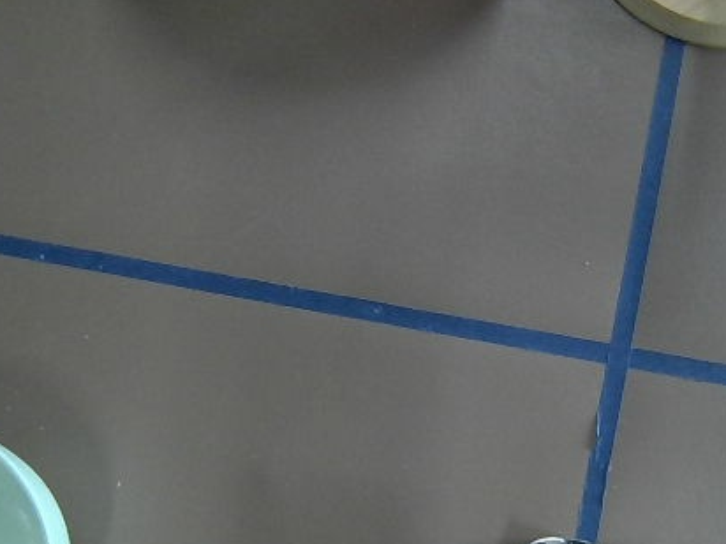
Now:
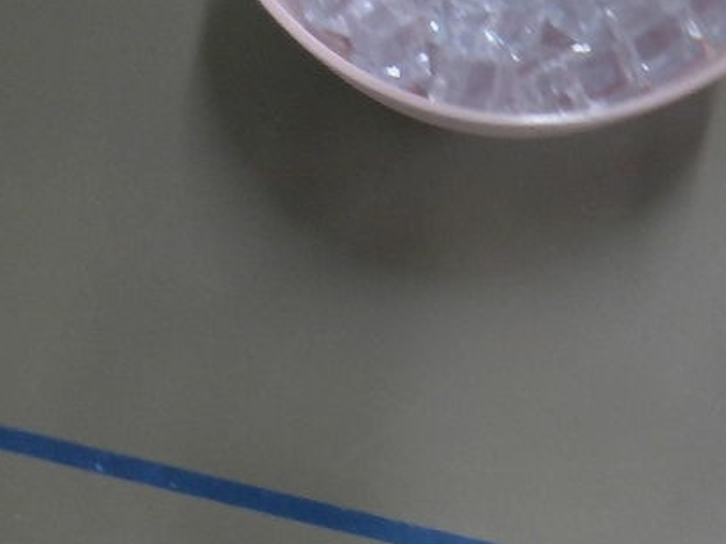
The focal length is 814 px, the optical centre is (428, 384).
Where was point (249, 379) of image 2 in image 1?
[157, 180]
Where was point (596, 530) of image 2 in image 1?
[442, 283]
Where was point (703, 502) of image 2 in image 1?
[529, 254]
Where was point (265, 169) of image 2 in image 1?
[165, 17]
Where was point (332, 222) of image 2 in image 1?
[218, 53]
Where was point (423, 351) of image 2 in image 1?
[295, 148]
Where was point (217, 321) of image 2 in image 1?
[131, 136]
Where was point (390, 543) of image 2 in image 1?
[275, 303]
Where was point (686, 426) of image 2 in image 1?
[511, 194]
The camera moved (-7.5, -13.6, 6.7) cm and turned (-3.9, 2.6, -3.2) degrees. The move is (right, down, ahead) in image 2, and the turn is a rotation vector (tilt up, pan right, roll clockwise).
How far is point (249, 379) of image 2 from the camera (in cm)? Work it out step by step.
Match in image 1: (157, 180)
Lens distortion: small
Without the rotation = (157, 180) rotated by (3.9, -2.6, 3.2) degrees = (123, 100)
Disparity in y = 100 - 379 = -279 px
Pixels from centre = 100 - 384 = -284 px
Depth = (focal length · move down - pixels from centre · move ahead) / disparity = (814 · (-13.6) - (-284) · 6.7) / (-279) = (-11070.4 - (-1902.8)) / (-279) = -9167.6 / (-279) = 32.9 cm
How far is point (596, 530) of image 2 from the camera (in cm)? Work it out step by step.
Match in image 1: (442, 283)
Lens distortion: small
Without the rotation = (442, 283) rotated by (3.9, -2.6, 3.2) degrees = (412, 226)
Disparity in y = 226 - 530 = -304 px
Pixels from centre = 226 - 384 = -158 px
Depth = (focal length · move down - pixels from centre · move ahead) / disparity = (814 · (-13.6) - (-158) · 6.7) / (-304) = (-11070.4 - (-1058.6)) / (-304) = -10011.8 / (-304) = 32.9 cm
